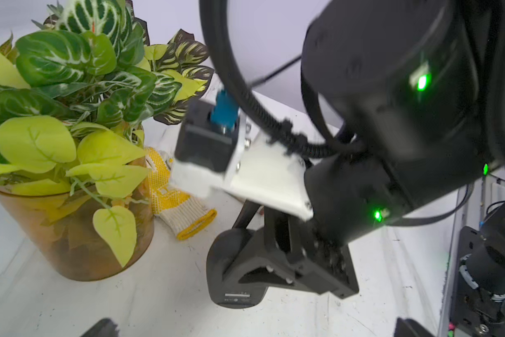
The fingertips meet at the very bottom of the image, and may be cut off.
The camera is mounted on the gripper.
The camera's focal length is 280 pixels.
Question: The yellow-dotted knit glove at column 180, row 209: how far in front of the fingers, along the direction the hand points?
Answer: 33.1cm

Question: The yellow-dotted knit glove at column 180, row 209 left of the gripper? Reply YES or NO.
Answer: YES

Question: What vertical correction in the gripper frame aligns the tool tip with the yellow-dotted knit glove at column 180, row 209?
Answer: 16.6cm down

